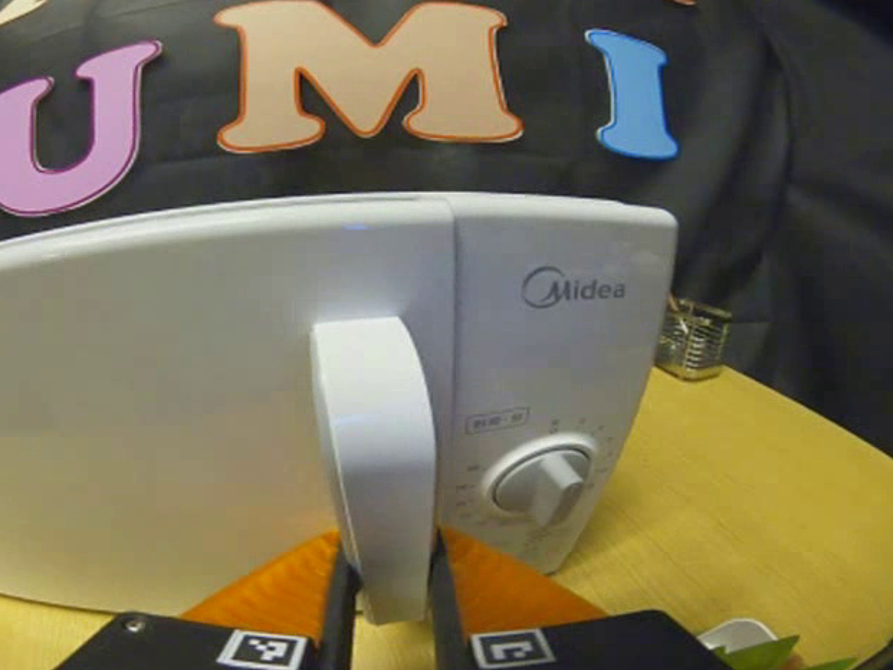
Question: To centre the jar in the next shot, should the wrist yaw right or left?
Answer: Right

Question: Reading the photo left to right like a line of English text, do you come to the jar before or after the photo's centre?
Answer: After

